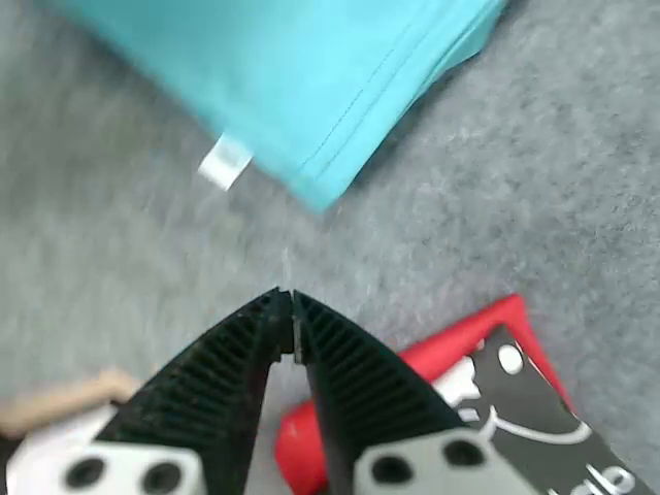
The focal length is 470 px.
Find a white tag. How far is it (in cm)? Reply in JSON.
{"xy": [225, 164], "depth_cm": 20.4}
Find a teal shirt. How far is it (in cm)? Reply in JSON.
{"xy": [300, 72], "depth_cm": 19.3}
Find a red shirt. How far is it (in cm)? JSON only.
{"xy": [454, 372], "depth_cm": 21.7}
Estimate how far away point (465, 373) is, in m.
0.215
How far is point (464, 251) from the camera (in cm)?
22.2
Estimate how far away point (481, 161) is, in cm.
21.0
